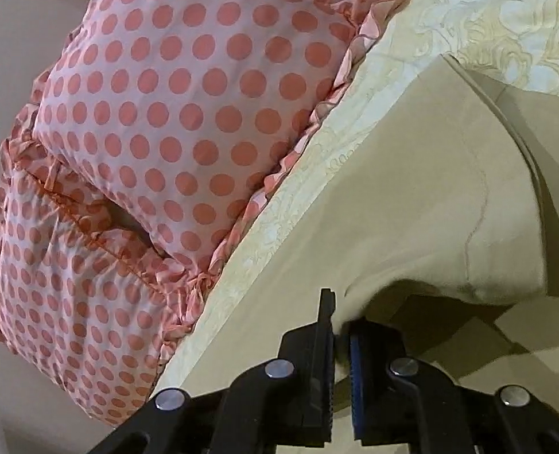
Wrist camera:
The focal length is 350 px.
camera range to the point at x=547, y=61 - 11 cm
the point at x=159, y=66-the point at x=86, y=388 closer to camera - The point at x=159, y=66
sensor-to-point at x=467, y=453 distance - 5 cm
depth at the point at x=530, y=307 - 9 cm
spatial distance the point at x=174, y=179 to the point at x=86, y=388 - 48 cm
